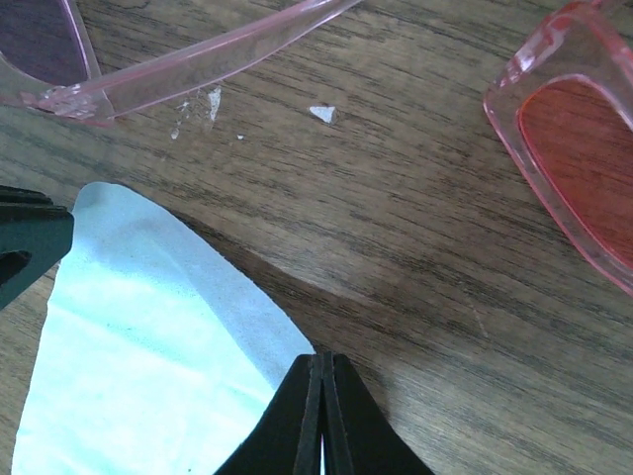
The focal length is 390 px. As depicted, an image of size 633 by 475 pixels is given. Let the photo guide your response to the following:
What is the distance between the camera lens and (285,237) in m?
0.126

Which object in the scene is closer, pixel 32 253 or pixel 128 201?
pixel 32 253

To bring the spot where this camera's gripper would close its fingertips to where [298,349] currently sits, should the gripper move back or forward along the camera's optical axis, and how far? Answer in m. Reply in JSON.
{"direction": "forward", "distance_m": 0.029}

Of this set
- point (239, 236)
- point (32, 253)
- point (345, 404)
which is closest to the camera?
point (345, 404)

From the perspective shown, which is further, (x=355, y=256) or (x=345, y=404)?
(x=355, y=256)

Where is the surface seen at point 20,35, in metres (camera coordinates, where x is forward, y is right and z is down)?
(0.139, -0.107, -0.074)

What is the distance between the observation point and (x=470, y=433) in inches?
4.67

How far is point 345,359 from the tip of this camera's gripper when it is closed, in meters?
0.011

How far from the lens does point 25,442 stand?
0.155 m

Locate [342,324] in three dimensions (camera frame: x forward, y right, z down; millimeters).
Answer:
(124, 9, 28)

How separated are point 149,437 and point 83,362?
0.124ft

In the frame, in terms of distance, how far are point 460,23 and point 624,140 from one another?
0.182ft

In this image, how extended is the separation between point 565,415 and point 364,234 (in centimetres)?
8.0

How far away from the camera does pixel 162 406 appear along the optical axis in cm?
13.8

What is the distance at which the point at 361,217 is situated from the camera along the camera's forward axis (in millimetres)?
120

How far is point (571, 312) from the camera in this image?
11.0 cm

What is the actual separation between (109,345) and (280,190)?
8.7cm

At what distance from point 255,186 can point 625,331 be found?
0.117 meters

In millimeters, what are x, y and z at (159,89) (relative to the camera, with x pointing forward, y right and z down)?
(130, -53, -50)

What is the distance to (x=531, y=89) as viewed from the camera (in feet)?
0.352

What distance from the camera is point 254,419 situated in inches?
5.12

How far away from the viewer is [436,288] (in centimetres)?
11.7

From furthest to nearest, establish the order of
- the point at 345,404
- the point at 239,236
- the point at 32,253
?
the point at 239,236, the point at 32,253, the point at 345,404

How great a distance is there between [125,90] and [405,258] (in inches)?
4.34

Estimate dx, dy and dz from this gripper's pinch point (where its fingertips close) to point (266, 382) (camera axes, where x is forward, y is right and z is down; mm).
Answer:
(32, -17, 14)

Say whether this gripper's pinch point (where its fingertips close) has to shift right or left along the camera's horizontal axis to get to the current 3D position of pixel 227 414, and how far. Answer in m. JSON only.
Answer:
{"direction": "left", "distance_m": 0.031}

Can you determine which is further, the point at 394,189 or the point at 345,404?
the point at 394,189
